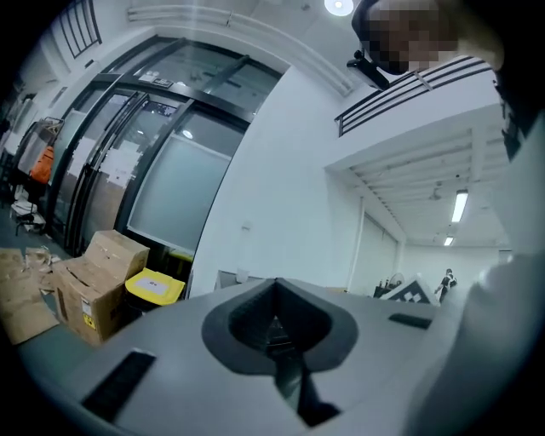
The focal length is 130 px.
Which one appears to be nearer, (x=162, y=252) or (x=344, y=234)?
(x=162, y=252)

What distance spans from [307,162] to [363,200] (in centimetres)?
142.8

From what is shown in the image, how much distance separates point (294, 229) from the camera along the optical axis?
1421 mm

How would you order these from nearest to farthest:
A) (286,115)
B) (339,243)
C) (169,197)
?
(169,197), (286,115), (339,243)

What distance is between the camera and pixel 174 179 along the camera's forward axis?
1174mm

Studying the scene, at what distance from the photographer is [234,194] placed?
1148 millimetres

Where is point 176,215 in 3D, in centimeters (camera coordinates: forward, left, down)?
(117.7, 104.6, -0.9)

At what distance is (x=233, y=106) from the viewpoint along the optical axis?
4.474ft

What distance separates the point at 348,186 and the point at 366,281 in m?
2.324

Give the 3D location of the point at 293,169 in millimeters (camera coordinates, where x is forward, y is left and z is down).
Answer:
(1458, -219, -555)

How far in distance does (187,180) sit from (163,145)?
1.785 feet

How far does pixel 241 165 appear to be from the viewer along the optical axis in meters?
1.181

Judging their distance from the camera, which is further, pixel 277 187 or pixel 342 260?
pixel 342 260

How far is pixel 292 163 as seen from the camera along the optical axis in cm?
145.5

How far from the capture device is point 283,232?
135.8cm

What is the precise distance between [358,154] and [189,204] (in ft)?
6.538

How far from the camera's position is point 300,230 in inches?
57.49
